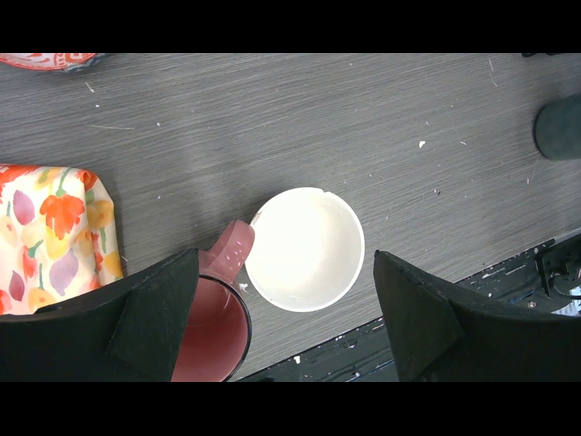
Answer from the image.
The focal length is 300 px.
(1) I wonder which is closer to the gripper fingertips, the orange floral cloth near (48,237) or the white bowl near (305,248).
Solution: The white bowl
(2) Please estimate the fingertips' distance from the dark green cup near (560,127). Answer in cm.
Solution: Approx. 44.5 cm
